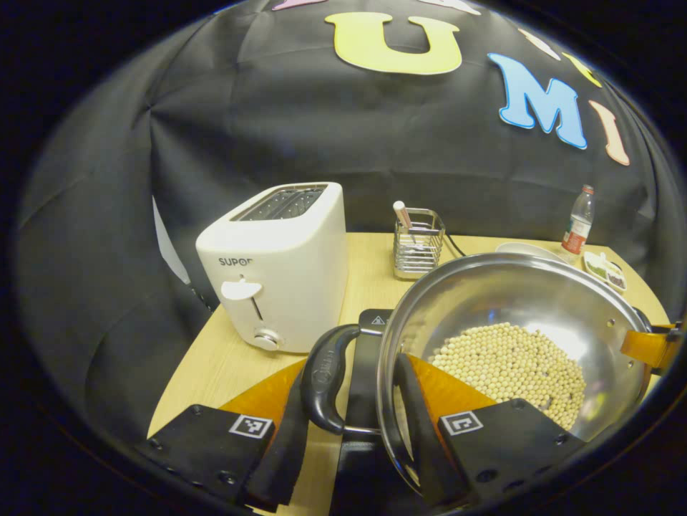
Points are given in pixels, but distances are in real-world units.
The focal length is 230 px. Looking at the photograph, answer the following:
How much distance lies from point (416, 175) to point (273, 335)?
476 millimetres

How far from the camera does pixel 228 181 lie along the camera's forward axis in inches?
19.64

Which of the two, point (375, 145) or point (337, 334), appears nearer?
point (337, 334)

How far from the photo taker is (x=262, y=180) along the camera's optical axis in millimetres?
502

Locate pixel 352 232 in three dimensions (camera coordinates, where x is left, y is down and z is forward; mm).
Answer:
(-22, -73, 577)

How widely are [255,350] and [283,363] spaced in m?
0.048

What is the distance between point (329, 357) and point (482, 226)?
590mm

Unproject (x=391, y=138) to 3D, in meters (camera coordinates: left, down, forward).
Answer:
(-0.105, -0.303, 0.439)

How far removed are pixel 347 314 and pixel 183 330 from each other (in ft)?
1.818

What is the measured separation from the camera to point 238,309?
21.0 cm

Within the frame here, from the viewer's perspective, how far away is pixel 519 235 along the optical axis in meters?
0.526

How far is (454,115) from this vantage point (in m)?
0.386

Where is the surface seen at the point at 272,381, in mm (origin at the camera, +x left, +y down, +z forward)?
(40, 76, 103)

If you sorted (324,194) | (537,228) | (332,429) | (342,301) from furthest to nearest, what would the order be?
(537,228) > (342,301) > (324,194) > (332,429)

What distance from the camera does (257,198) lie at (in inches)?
11.01

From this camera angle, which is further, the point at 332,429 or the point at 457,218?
the point at 457,218

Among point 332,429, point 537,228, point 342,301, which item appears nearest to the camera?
point 332,429

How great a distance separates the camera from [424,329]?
0.592 ft

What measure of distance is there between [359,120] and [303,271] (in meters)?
0.427

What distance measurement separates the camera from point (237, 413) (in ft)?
0.208

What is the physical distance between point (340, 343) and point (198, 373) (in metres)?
0.245

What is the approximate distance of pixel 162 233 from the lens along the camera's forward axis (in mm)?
531
